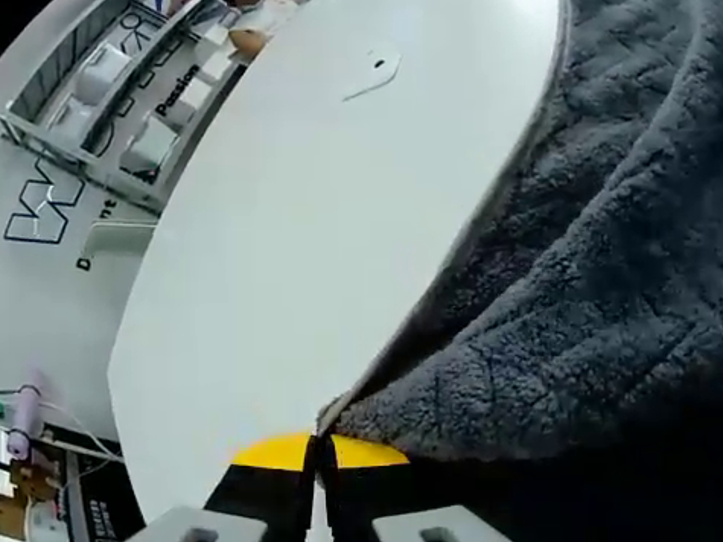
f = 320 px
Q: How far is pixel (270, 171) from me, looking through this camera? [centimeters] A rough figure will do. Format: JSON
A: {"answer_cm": 27}
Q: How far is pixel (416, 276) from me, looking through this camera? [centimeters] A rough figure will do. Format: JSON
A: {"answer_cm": 13}
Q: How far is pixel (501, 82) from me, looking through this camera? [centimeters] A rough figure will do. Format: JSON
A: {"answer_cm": 14}
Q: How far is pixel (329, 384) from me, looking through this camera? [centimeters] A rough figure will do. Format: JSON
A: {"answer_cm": 14}
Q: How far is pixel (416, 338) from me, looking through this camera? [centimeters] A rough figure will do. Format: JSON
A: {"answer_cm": 11}
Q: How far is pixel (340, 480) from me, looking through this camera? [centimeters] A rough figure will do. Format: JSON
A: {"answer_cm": 7}
